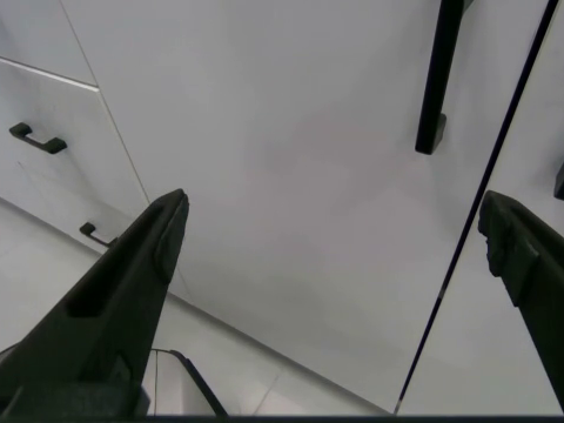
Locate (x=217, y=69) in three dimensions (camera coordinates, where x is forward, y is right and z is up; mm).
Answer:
(302, -50, 110)

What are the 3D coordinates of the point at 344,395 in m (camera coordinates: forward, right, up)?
(0.632, 0.106, -0.309)

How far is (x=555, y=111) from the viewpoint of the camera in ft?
0.62

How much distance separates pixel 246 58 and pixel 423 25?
0.13 metres

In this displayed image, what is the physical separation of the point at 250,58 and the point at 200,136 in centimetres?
11.9

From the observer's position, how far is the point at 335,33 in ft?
0.74

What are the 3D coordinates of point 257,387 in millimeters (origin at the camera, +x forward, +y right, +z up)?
(665, -41, -306)

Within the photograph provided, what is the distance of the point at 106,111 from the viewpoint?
44.4 centimetres

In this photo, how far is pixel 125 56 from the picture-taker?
1.179 ft

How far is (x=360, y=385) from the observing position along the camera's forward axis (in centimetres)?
52.8

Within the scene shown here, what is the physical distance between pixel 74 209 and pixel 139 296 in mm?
761

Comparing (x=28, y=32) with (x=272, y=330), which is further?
(x=272, y=330)

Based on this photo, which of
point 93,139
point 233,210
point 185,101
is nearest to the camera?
point 185,101

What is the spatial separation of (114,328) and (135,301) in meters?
0.01

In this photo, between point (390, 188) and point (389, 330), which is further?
point (389, 330)

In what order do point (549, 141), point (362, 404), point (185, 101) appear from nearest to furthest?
point (549, 141) < point (185, 101) < point (362, 404)

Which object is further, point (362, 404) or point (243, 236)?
point (362, 404)

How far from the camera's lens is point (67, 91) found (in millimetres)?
464

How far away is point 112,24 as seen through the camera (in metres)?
0.34

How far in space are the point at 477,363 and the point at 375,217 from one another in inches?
7.42

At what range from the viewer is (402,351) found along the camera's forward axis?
0.41 meters

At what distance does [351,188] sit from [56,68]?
371mm

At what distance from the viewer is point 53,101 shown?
0.51 m
